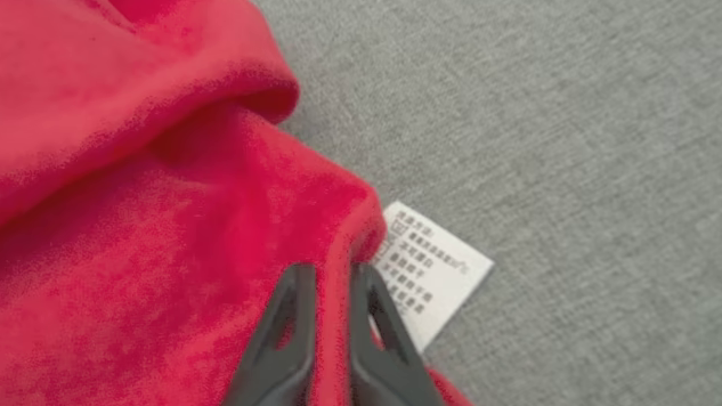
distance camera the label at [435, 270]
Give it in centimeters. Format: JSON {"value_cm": 11.4}
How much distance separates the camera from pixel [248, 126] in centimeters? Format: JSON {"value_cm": 11.2}
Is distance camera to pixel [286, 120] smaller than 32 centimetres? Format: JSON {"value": true}
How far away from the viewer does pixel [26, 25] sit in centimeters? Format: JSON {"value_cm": 10.1}
